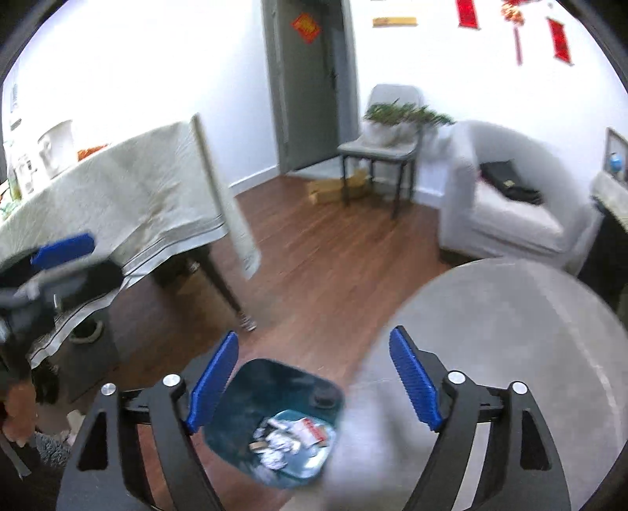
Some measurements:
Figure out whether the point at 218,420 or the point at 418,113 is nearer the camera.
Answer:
Going with the point at 218,420.
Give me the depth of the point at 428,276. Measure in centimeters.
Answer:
Roughly 99.1 centimetres.
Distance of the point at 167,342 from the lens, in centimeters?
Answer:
Somewhere near 81.0 centimetres.
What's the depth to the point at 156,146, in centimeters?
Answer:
I'd estimate 35.2 centimetres.
